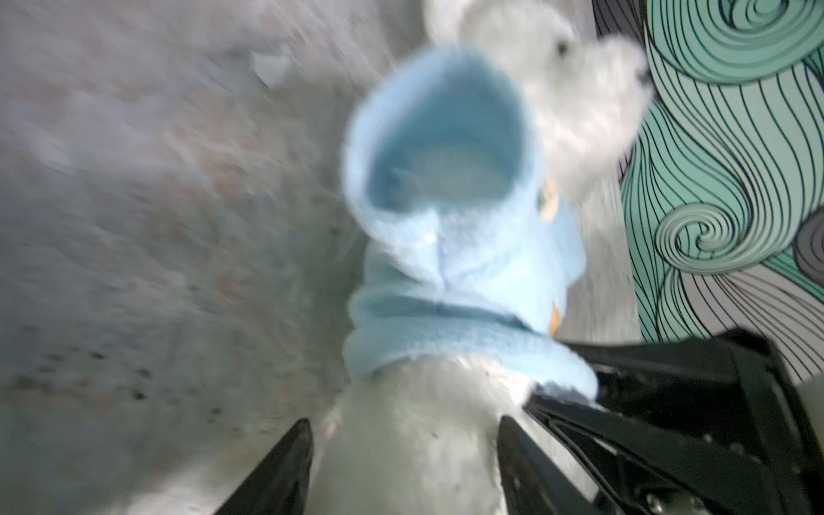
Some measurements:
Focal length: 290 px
In the end effector's own frame, reaching the blue garment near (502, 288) takes a move of thirty-four millimetres to the right, thirty-seven millimetres up and twenty-two millimetres forward.
